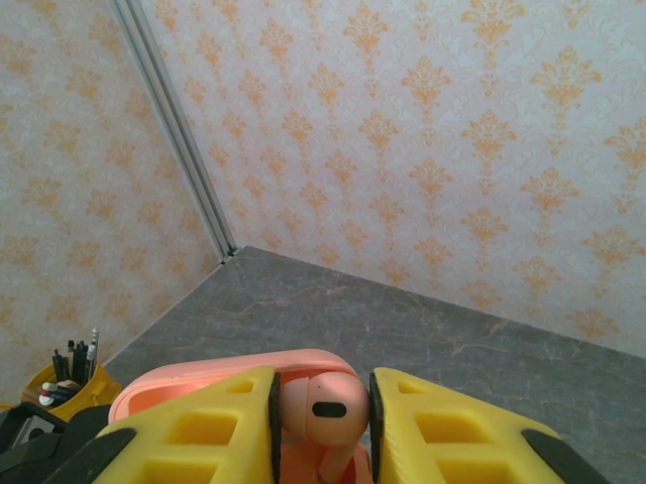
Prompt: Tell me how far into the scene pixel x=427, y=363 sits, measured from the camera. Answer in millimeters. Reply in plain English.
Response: In this image, the depth of pixel x=427, y=363 is roughly 550 mm.

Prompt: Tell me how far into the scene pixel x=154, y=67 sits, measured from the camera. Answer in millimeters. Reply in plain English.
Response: In this image, the depth of pixel x=154, y=67 is roughly 697 mm.

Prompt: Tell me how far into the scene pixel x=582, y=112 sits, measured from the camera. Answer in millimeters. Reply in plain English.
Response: In this image, the depth of pixel x=582, y=112 is roughly 386 mm.

